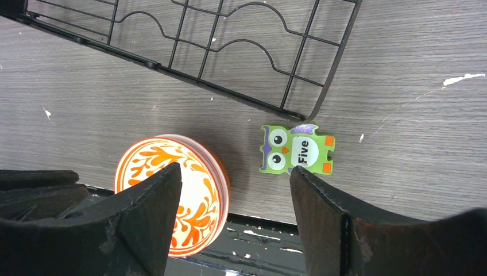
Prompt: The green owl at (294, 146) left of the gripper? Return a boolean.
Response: False

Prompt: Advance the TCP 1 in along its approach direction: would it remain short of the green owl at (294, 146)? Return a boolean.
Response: True

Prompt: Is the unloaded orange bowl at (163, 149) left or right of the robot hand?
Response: Confirmed: left.

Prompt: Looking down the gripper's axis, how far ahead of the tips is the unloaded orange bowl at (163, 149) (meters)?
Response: Close to 0.066 m.

